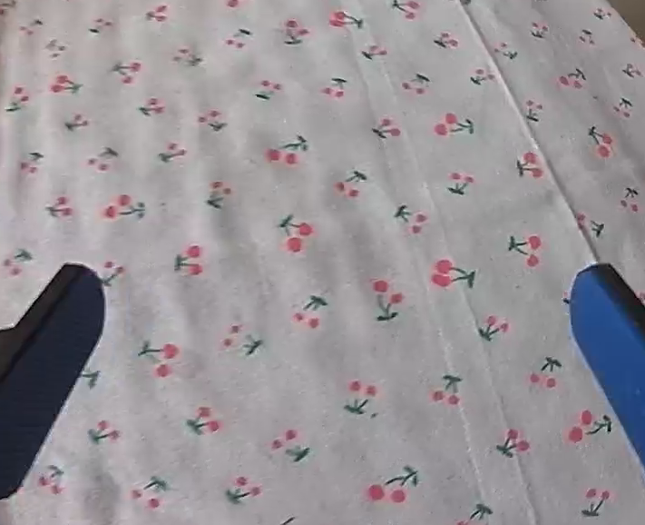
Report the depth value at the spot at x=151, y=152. 0.249 metres
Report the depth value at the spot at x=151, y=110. 0.258 metres
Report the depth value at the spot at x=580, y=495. 0.189 metres
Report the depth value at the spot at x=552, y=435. 0.199 metres
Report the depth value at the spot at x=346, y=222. 0.236 metres
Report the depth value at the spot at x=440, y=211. 0.237 metres
